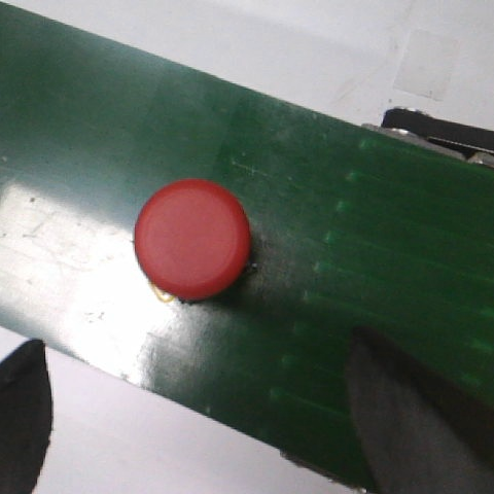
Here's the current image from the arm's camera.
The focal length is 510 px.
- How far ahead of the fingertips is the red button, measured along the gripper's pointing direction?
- 5.4 centimetres.
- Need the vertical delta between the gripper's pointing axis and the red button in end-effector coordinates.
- Up 1.3 centimetres.
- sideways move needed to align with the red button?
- Left 0.4 centimetres.
